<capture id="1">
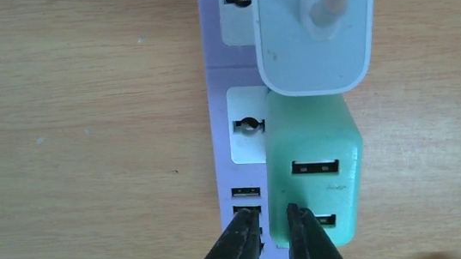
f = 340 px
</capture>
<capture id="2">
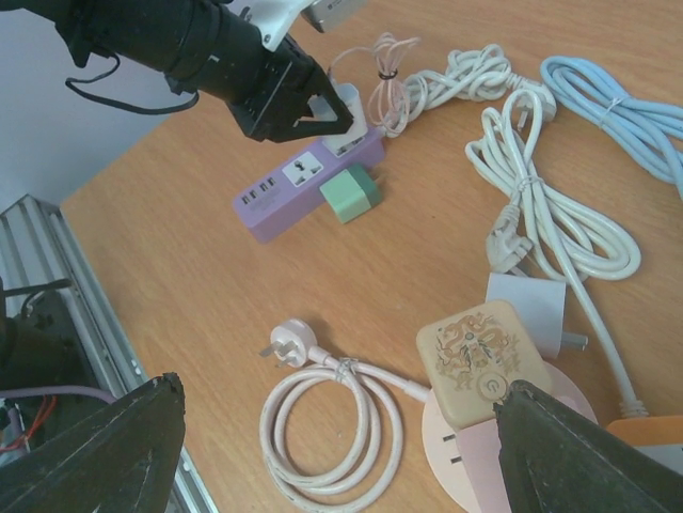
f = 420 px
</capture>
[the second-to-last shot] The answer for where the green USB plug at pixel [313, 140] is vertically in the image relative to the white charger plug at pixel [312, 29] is down.
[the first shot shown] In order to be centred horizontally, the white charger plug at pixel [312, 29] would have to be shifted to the left.
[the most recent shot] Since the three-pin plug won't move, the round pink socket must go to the left in the image to meet it.
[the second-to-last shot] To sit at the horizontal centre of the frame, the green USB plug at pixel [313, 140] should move left.
